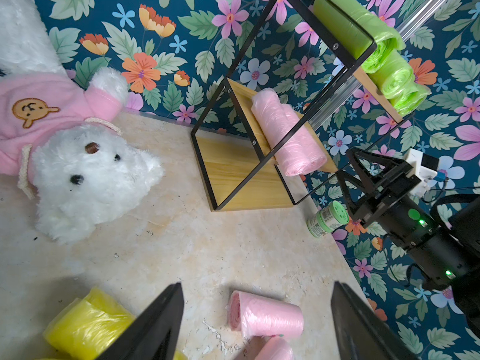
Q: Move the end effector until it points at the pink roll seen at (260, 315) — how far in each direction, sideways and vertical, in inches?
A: 0.1 in to the left, 9.5 in down
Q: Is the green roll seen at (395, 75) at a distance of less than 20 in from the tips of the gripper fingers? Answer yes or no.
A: Yes
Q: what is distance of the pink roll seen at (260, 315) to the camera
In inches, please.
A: 12.8 in
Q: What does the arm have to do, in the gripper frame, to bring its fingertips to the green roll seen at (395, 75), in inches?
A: 7.5 in to the right, 3.0 in up, 10.3 in forward
